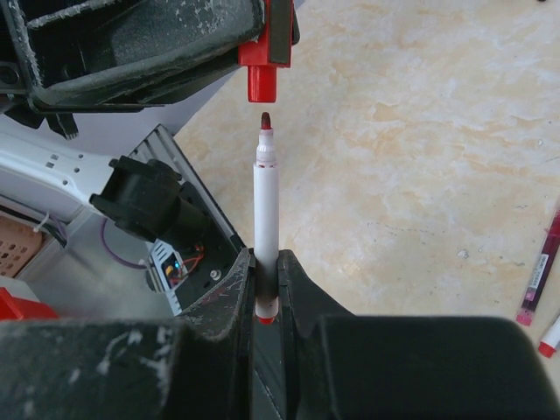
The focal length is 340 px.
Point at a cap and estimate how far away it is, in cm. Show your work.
Location: (261, 80)
Endpoints: (262, 66), (262, 102)
Size in the image = 102 − 66 = 36 px
True size ≈ 1.0 cm
Distance from the camera = focal length × true size / size in the image = 340 × 1.0 / 36 = 9.4 cm
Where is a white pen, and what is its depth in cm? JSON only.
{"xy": [266, 201], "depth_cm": 12.0}
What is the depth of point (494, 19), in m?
0.400
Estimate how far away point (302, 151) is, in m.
0.465
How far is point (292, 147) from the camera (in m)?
0.478
